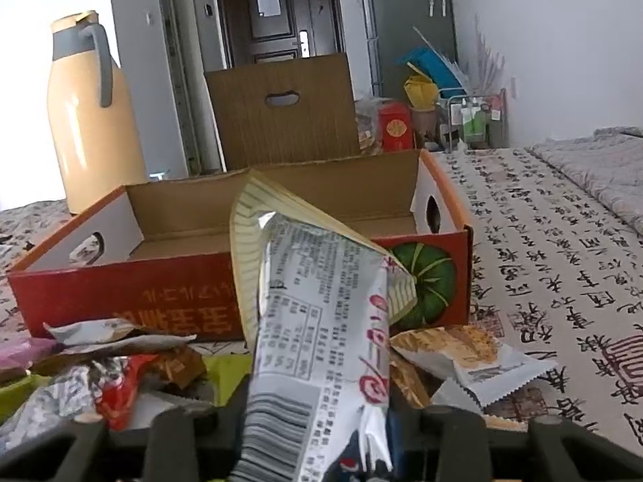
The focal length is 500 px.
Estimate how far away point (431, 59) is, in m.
2.553
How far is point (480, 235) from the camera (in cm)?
45.1
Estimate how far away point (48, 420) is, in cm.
17.7
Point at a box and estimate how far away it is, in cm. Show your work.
Pixel: (277, 112)
Edges: (216, 120), (353, 103)
Apparent size = √((353 - 216)² + (120 - 103)²) = 138 px
Actual size ≈ 37.2 cm
Depth = focal length × actual size / apparent size = 500 × 37.2 / 138 = 134.8 cm
